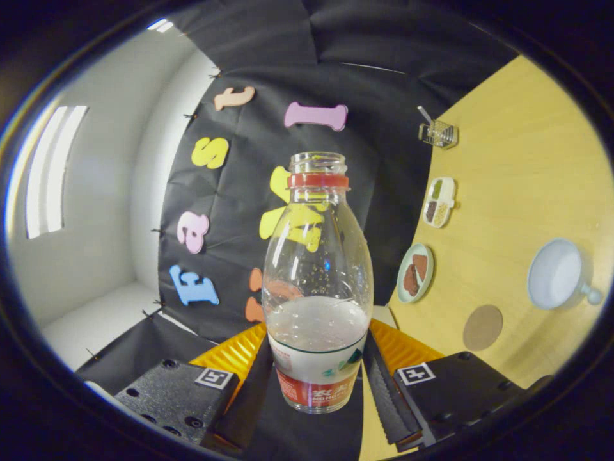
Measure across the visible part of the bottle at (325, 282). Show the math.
Real size ~ 5.6 cm
Opposite edges: (263, 282), (372, 282)
Size in the image = 372 - 263 = 109 px
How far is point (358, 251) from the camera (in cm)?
10.0
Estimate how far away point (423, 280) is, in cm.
50.0
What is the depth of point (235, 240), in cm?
94.8
